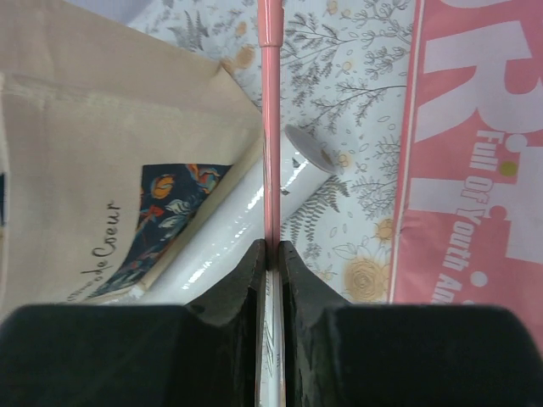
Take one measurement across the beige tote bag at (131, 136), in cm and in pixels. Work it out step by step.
Real size ≈ 29.8 cm
Opposite edges: (131, 29), (131, 286)
Size in the image = 286 − 29 = 257 px
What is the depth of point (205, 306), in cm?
7.8
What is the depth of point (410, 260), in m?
0.286
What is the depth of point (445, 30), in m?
0.266
